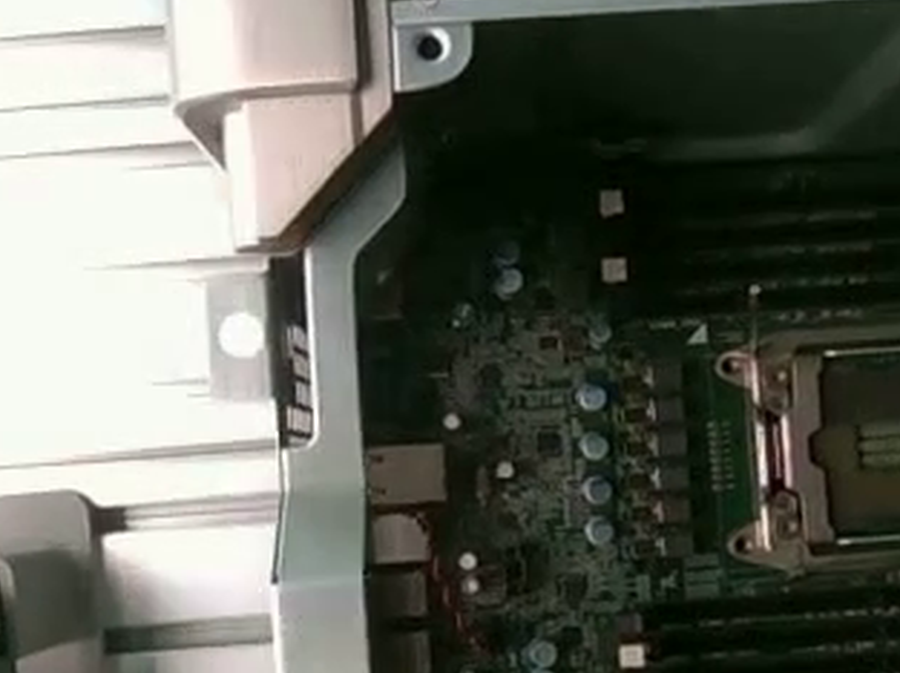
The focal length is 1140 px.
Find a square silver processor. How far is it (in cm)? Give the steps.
Location: (889, 461)
Opposite edges: (873, 327), (892, 565)
Size in pixels = √((892 − 873)² + (565 − 327)²) = 239 px
Physical size ≈ 7.5 cm
Distance from the camera = focal length × physical size / size in pixels = 1140 × 7.5 / 239 = 35.8 cm
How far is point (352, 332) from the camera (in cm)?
22.2
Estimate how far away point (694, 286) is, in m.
0.355
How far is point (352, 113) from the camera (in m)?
0.208
